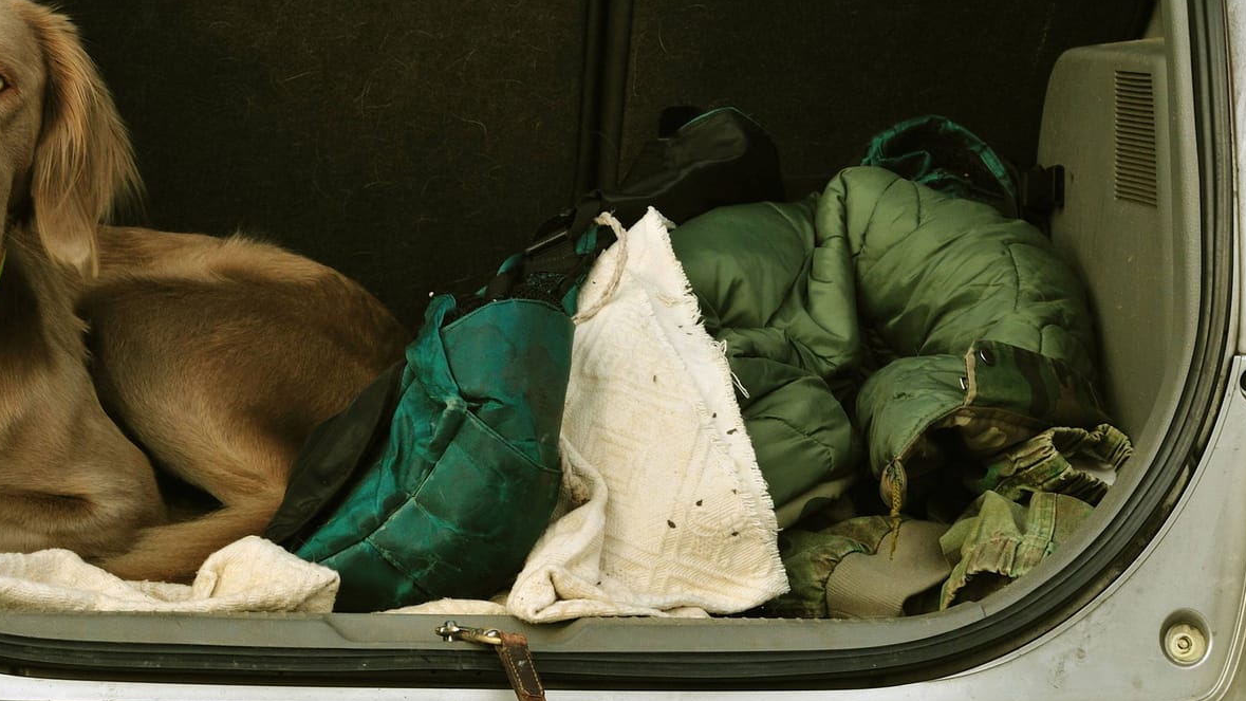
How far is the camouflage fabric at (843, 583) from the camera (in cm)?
242.0
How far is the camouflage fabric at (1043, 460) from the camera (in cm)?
246.3
